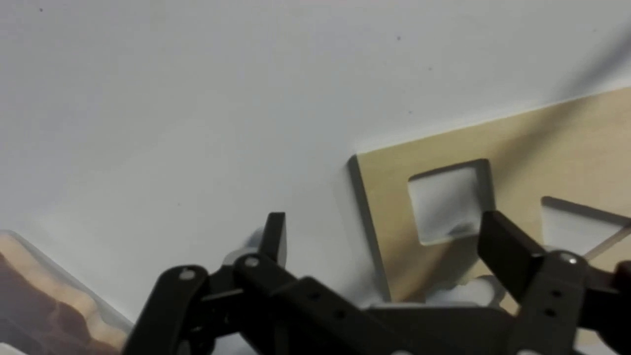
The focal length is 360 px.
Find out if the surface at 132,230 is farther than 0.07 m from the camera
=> Yes.
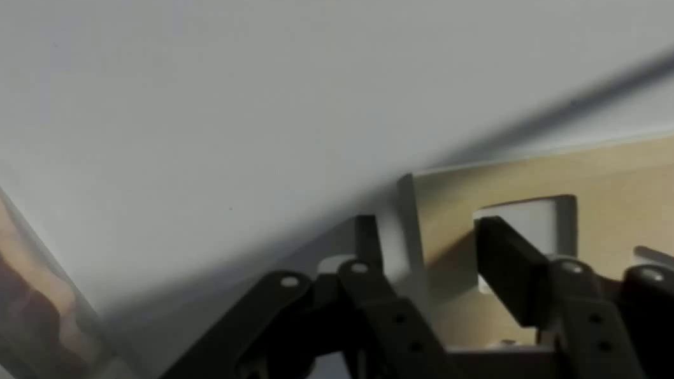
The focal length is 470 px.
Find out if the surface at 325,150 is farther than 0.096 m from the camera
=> Yes.
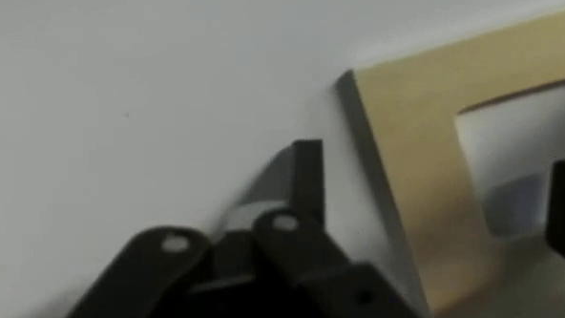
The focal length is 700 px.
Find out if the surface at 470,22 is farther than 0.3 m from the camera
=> No.
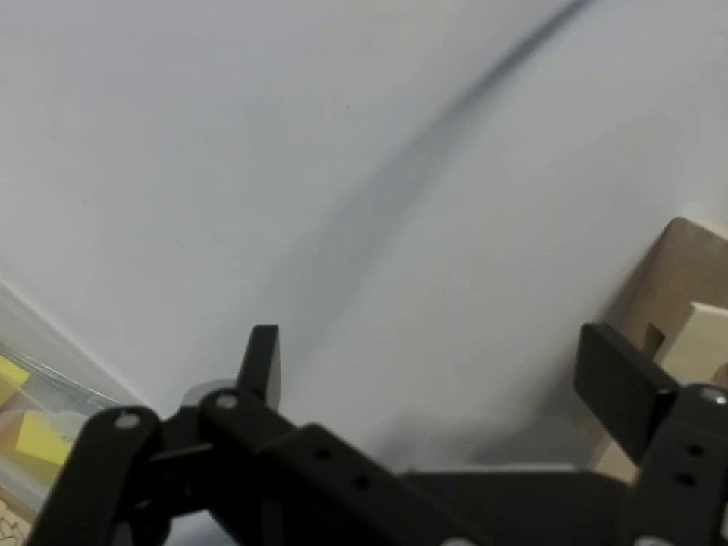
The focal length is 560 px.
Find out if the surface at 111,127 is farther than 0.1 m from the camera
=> Yes.
